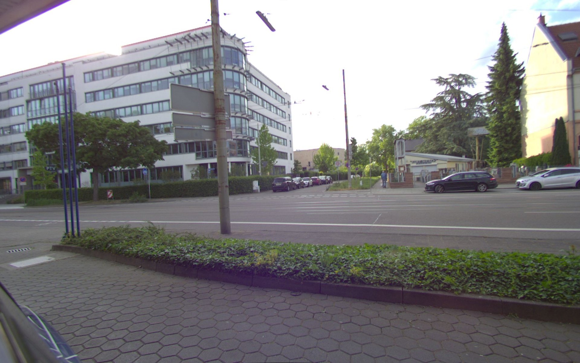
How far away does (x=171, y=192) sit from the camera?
3362 centimetres

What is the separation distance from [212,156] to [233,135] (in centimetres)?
3624

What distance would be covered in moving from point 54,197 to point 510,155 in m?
58.9

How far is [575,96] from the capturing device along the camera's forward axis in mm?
26146

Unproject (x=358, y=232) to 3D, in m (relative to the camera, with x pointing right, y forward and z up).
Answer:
(2.23, 9.19, -1.54)

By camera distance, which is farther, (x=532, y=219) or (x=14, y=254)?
(x=532, y=219)

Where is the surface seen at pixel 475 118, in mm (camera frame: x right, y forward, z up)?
(42782, 67941, 13500)

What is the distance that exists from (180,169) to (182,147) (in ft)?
23.8

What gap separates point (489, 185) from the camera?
22051mm

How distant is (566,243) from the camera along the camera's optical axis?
20.6ft

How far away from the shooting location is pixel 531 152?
34.9 metres

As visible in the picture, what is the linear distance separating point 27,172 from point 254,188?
4324cm

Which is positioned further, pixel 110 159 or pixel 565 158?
pixel 110 159

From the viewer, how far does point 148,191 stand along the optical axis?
34.7m

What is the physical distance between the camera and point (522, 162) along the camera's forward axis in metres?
34.3

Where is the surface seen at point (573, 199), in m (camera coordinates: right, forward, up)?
(13.08, 13.68, -0.82)

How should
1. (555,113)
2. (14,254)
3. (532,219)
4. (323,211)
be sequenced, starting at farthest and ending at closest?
(555,113) → (323,211) → (532,219) → (14,254)

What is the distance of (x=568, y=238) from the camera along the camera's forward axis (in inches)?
283

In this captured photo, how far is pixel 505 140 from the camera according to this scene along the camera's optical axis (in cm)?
3894

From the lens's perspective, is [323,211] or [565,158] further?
[565,158]

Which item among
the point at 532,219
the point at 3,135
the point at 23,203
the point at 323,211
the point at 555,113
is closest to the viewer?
the point at 532,219

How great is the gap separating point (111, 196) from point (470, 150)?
69.3 m

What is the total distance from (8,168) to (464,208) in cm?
7131
